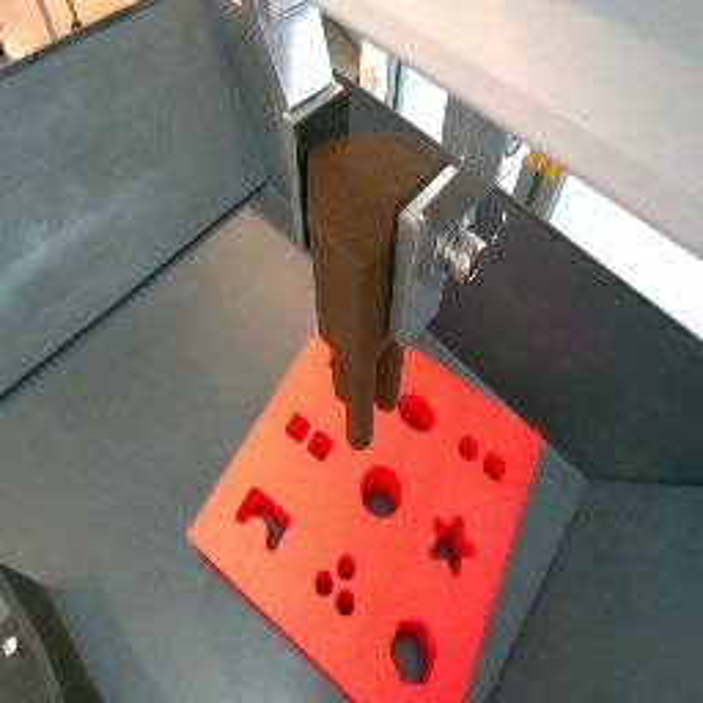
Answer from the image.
Prompt: What is the distance between point (534, 94) and point (116, 468), measured point to point in cm? Tell me briefly.
Response: ~45.6 cm

Prompt: camera to point (682, 611) distance pls
I need it in cm. Answer in a sentence.
Response: The depth is 30.7 cm.

Prompt: Give me the depth of point (116, 468). I need it in cm. Answer in a sentence.
Response: The depth is 42.6 cm.

Prompt: i need the depth for point (275, 306)
I need it in cm. Answer in a sentence.
Response: Point (275, 306) sits about 51.7 cm away.

